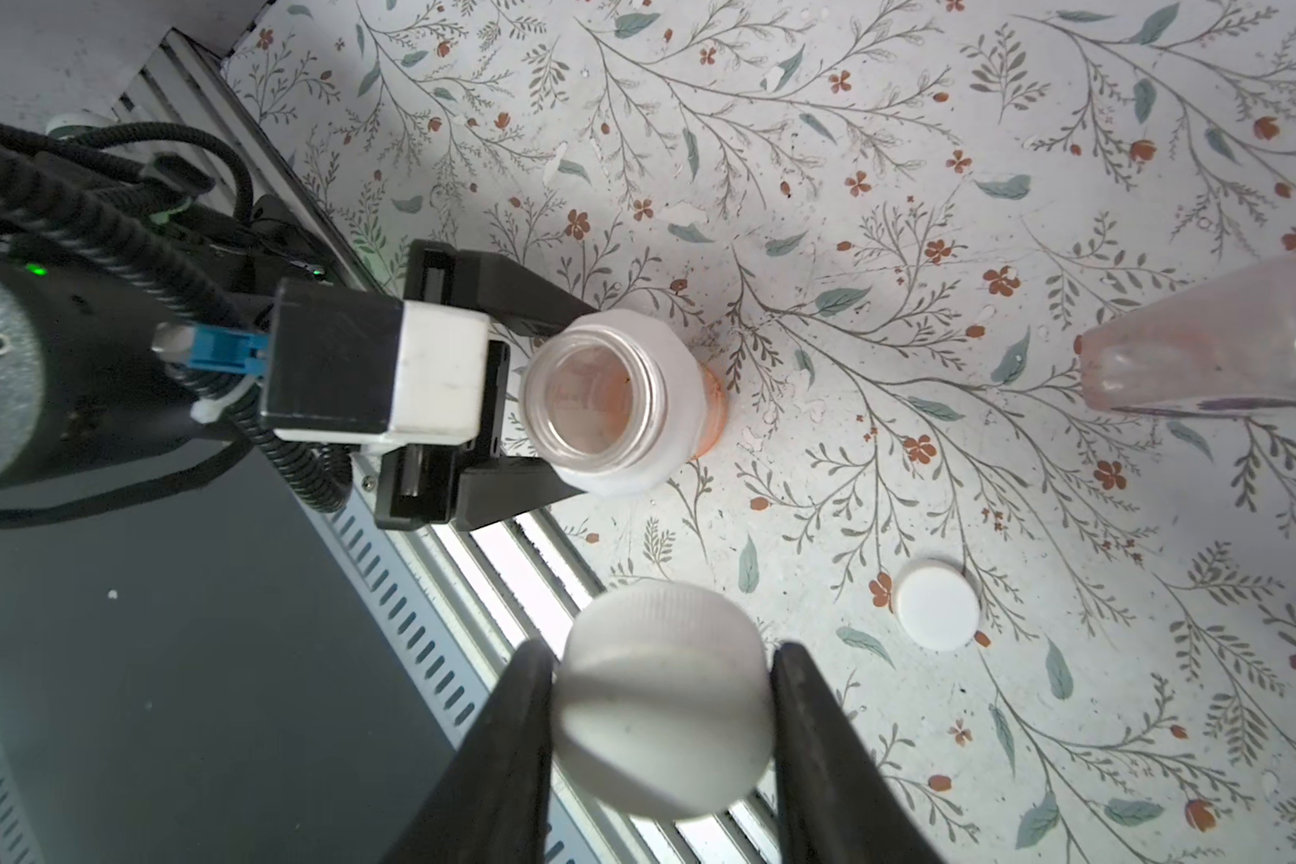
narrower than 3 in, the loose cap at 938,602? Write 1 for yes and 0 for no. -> 1
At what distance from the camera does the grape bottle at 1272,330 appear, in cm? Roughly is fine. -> About 17 cm
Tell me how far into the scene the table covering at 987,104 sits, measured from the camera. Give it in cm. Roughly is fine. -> About 31 cm
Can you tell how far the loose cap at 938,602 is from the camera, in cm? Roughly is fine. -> About 27 cm
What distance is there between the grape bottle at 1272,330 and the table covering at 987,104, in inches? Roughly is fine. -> About 7 in
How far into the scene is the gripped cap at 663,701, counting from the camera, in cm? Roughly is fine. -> About 8 cm
